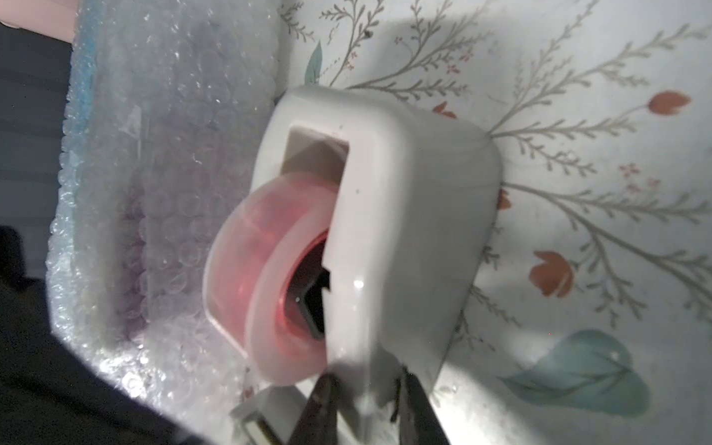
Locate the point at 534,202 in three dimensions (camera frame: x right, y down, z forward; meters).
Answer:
(0.051, -0.005, 0.092)

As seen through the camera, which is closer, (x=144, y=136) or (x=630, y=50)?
(x=630, y=50)

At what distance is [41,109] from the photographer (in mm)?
408

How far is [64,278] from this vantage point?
156mm

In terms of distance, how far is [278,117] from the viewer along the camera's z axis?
3.48 inches

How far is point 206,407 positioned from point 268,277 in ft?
0.396

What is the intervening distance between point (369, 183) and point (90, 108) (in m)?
0.143

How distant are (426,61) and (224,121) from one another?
0.297 ft

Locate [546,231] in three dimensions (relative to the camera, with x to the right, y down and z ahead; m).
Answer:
(0.053, 0.002, 0.091)

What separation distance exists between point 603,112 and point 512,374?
71mm

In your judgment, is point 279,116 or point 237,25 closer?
point 279,116

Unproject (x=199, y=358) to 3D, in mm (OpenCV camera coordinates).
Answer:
(-68, 55, 156)

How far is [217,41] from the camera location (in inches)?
5.74

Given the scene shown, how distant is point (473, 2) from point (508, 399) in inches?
4.49

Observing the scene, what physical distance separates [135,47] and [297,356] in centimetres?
13.0

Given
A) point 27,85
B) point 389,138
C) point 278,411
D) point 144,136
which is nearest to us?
point 389,138

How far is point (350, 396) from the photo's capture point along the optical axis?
3.30 inches

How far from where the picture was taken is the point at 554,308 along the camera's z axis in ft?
0.294

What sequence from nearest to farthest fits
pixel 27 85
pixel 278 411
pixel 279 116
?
pixel 279 116 < pixel 278 411 < pixel 27 85

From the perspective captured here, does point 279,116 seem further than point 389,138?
Yes

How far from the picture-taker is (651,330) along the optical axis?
0.077 metres

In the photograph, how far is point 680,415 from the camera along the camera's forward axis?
7.4cm

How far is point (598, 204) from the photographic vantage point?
83mm
